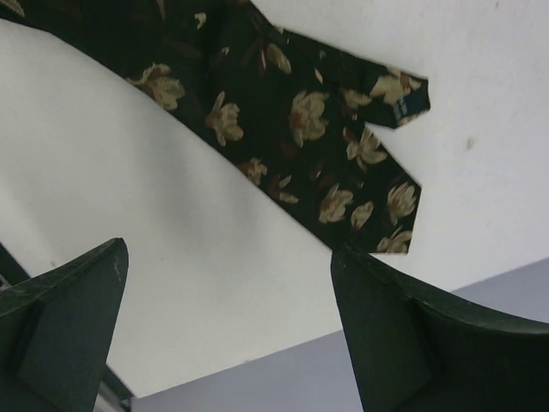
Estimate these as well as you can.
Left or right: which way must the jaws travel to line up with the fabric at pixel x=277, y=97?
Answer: Right
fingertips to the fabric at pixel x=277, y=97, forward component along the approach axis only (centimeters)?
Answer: 9.6 centimeters
